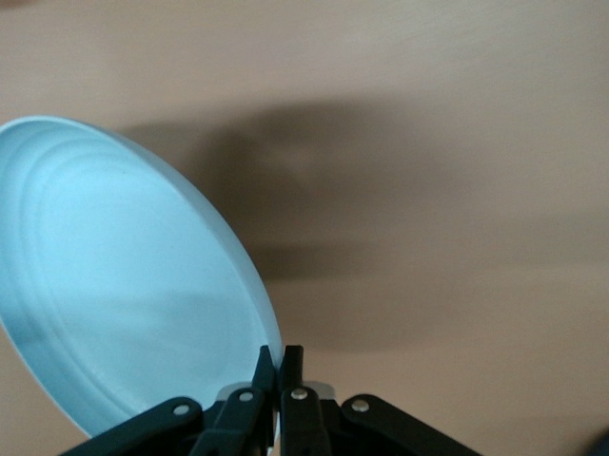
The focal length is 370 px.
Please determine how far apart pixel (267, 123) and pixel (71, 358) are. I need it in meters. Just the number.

0.198

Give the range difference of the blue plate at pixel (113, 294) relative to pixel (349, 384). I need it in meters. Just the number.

-0.114

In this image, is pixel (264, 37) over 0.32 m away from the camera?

No.

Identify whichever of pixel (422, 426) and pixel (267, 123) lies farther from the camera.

pixel (267, 123)

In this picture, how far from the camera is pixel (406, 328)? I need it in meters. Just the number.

0.297

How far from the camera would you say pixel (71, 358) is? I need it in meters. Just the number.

0.231

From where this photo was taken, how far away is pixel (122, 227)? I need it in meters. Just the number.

0.193

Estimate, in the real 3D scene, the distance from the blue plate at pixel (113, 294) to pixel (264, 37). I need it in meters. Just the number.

0.181

